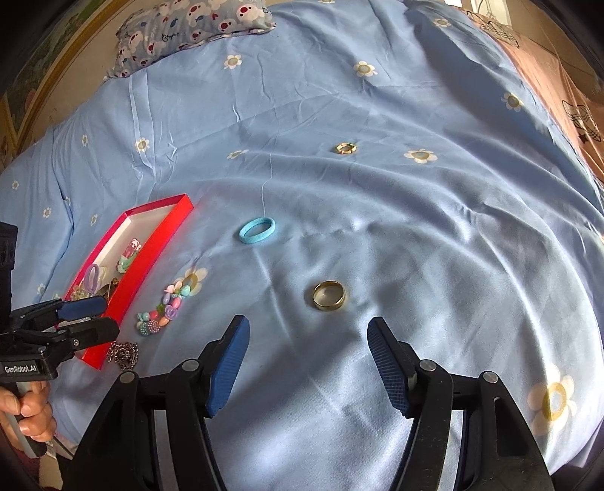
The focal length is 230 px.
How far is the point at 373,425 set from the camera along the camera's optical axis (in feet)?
0.308

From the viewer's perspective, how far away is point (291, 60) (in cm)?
38.9

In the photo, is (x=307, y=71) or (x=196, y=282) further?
(x=307, y=71)

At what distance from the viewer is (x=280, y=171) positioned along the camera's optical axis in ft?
0.986

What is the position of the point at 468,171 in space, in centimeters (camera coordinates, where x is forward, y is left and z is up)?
(21.2, -19.2, 10.4)

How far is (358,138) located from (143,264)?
0.371 m

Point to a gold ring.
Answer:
(329,294)

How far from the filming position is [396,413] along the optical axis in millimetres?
96

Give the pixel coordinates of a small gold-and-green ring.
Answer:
[344,147]

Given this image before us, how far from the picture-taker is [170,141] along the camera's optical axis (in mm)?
472

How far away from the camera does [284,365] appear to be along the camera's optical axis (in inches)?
5.22

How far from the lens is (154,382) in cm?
6.3

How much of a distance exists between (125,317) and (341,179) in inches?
11.74

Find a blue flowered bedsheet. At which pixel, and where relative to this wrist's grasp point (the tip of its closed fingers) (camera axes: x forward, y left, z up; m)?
[415, 226], offset (0.054, -0.092, 0.065)

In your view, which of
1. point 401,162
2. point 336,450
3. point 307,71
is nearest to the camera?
point 336,450

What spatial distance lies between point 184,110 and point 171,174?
7.01 inches

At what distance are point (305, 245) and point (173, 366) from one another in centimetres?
15.1

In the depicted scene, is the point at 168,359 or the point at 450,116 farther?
the point at 450,116

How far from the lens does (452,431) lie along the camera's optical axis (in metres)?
0.079

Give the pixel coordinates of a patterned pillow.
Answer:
(188, 30)

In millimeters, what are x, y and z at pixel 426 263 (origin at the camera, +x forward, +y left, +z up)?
(153, -86, -3)
